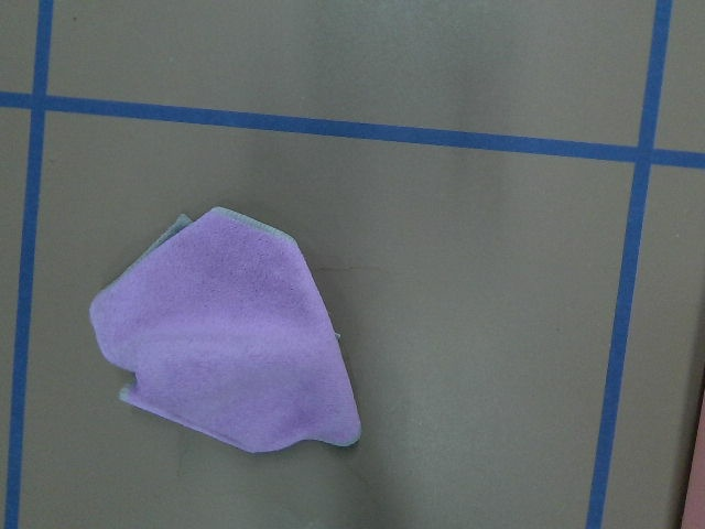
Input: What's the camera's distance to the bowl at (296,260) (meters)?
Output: No bowl in view, so I can't say.
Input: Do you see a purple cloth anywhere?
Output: Yes
